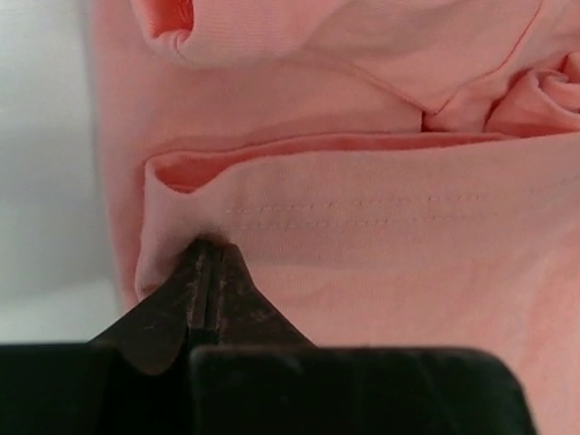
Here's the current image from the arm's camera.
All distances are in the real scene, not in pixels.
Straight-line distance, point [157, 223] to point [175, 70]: 38mm.
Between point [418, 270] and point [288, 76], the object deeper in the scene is point [418, 270].
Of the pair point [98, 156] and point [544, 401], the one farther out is point [544, 401].
